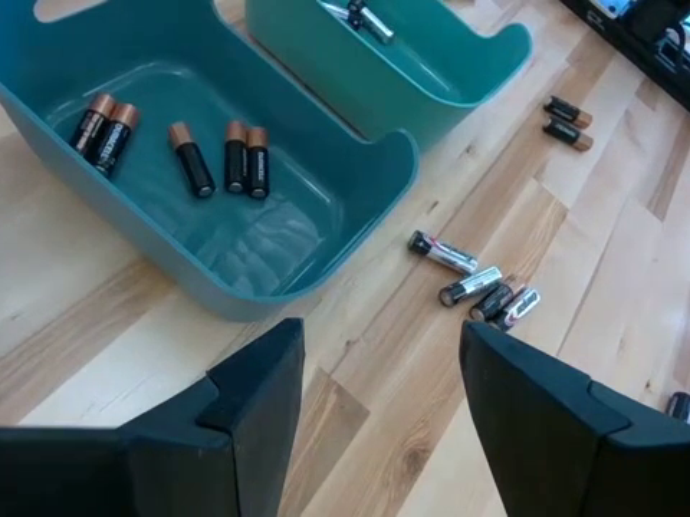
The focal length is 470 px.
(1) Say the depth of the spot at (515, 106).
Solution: Roughly 44.4 cm
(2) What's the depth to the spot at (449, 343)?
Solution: Roughly 30.7 cm
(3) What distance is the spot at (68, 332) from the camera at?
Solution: Roughly 23.2 cm
